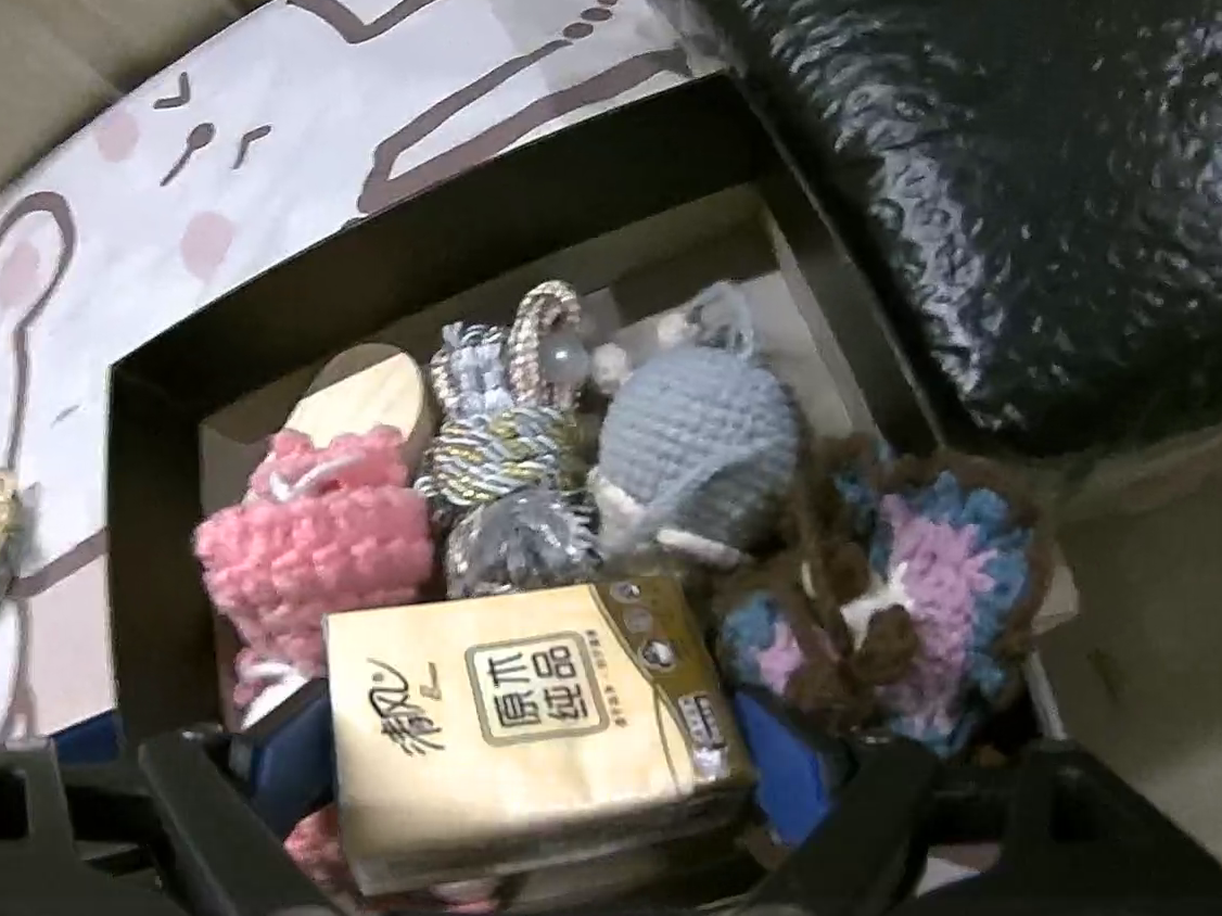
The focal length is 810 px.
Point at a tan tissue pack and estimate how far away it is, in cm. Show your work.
Position in the image: (507, 735)
Edges: (338, 756), (729, 709)
Size in pixels = sqrt((729 - 338)^2 + (756 - 709)^2) = 394 px
Actual size: about 6.1 cm
Distance = focal length * actual size / size in pixels = 810 * 6.1 / 394 = 12.5 cm
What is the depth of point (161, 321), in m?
0.312
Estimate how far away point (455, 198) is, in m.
0.200
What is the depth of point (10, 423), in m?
0.341
